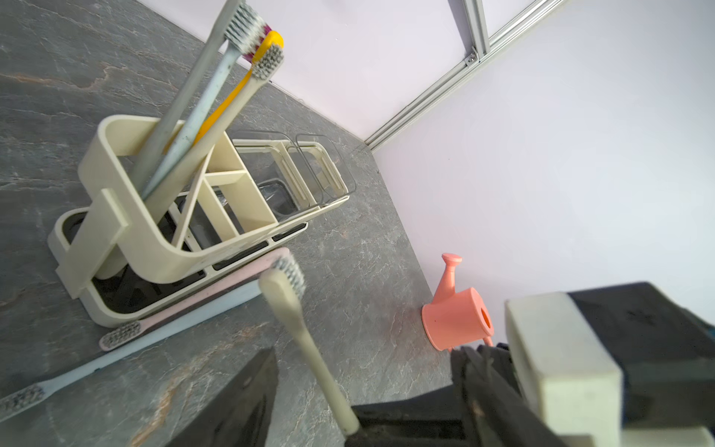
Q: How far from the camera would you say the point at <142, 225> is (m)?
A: about 0.118 metres
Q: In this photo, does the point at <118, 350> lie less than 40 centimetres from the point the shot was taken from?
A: yes
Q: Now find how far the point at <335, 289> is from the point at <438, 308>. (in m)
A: about 0.280 metres
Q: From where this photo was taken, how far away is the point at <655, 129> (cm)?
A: about 53.1 centimetres
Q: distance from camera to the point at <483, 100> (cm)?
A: about 69.4 centimetres
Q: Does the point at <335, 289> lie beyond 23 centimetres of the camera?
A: yes
